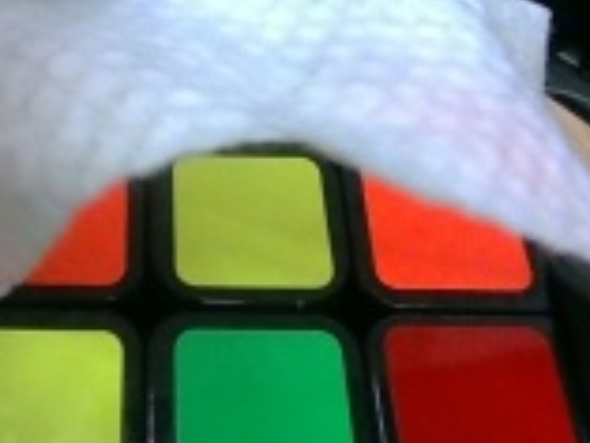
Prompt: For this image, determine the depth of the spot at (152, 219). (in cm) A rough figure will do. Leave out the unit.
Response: 8

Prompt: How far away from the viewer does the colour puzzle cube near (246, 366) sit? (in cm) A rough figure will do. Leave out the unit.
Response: 8

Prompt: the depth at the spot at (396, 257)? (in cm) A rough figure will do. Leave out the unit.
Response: 9

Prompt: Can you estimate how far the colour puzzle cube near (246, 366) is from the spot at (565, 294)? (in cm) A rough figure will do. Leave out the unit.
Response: 3

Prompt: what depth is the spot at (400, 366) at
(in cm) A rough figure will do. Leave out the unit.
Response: 8

